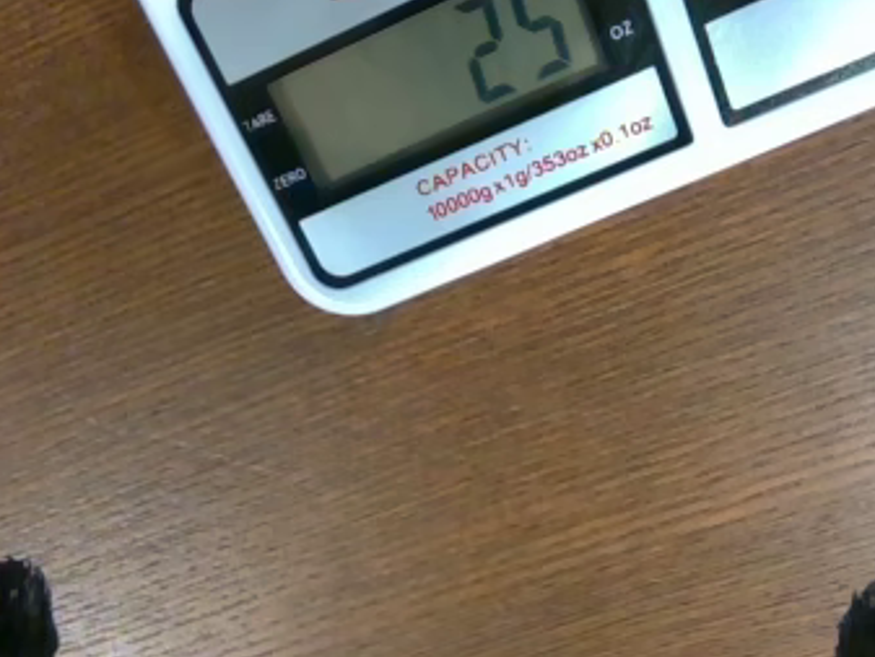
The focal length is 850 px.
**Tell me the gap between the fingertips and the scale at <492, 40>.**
3.5 in.

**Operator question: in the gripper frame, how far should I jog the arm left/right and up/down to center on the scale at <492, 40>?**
0.2 in to the right and 2.1 in up.

